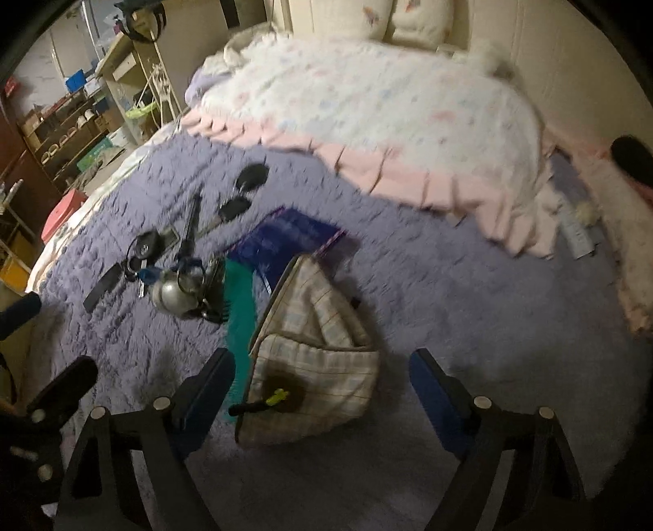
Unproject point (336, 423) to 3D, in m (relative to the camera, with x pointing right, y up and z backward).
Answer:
(0.007, -0.078, -0.125)

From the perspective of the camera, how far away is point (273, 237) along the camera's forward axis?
0.191 metres

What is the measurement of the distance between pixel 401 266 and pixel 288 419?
0.466 ft

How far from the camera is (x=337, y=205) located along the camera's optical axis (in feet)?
0.787

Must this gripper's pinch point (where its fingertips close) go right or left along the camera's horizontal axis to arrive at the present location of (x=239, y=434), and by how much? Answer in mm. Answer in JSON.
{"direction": "left", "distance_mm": 49}

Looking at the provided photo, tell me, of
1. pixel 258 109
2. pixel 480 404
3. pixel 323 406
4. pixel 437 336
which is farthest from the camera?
pixel 258 109

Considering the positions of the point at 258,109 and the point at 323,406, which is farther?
the point at 258,109

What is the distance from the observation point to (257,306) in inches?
7.57

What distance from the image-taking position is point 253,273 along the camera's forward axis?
207 mm

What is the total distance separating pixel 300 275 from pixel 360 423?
104 mm

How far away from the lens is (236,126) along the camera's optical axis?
1.087ft

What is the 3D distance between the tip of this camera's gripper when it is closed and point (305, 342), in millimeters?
12

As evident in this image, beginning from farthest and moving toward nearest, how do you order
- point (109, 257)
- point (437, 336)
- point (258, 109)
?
point (258, 109) → point (109, 257) → point (437, 336)

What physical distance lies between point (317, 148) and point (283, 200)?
0.277 feet

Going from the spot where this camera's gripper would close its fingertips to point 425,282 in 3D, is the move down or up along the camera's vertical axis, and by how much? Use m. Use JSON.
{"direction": "up", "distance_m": 0.038}

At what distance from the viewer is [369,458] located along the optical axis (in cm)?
13.1

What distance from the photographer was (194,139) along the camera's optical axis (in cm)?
35.6

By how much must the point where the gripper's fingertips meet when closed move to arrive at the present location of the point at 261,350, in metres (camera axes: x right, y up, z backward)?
(-0.035, 0.000, -0.002)

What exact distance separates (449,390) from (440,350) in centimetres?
9.4

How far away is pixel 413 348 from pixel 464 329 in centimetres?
4.4

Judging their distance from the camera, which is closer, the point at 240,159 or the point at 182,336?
the point at 182,336

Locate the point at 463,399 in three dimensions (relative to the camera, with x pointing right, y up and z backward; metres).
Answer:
(0.048, -0.040, -0.070)

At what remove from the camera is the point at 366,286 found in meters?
0.192

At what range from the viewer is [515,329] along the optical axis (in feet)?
0.516

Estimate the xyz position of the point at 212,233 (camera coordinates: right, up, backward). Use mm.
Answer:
(-115, 53, -239)

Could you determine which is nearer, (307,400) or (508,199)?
(307,400)

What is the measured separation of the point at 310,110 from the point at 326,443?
357 millimetres
